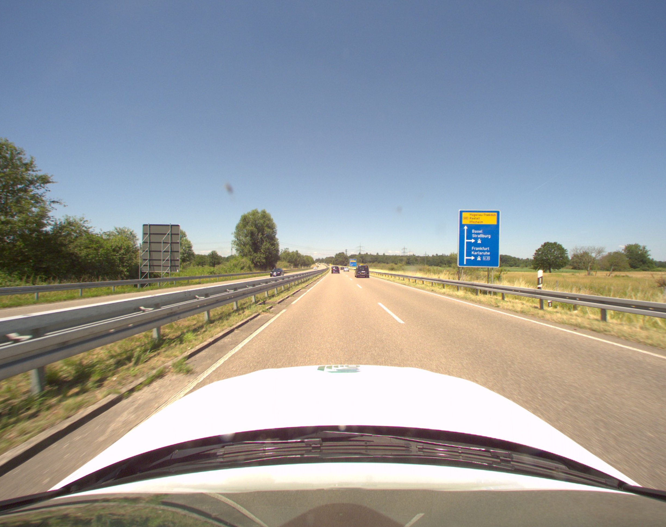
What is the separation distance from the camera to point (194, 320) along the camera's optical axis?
726cm

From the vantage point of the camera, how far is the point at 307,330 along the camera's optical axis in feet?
20.3

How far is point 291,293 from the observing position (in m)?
14.0

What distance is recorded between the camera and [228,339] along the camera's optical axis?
18.2ft

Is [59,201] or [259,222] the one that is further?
[259,222]

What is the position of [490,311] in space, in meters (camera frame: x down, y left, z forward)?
(1.58, -5.25, 8.71)

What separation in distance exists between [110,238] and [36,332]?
2491cm

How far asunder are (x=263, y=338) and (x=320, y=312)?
3295 millimetres

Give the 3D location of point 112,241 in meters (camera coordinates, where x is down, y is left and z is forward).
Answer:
(-1.80, 18.41, 22.13)

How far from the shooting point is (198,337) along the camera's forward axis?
531 centimetres

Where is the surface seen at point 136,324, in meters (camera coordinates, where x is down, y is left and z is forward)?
(0.96, 3.14, 4.23)

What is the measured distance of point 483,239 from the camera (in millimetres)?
16085

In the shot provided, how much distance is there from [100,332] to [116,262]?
21.6 meters

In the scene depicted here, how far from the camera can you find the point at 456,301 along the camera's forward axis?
11212 mm

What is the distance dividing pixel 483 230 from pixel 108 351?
17.8 m

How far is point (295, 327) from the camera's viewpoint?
21.6 feet

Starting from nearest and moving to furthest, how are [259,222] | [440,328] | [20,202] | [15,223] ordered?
[440,328] < [15,223] < [20,202] < [259,222]

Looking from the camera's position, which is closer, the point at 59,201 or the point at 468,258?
the point at 468,258

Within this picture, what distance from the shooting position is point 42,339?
2865 mm

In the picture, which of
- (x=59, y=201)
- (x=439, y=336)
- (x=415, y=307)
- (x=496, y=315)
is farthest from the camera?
(x=59, y=201)

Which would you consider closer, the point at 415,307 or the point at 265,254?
the point at 415,307

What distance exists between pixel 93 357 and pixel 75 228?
19956 millimetres

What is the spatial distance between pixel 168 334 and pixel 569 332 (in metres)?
8.78
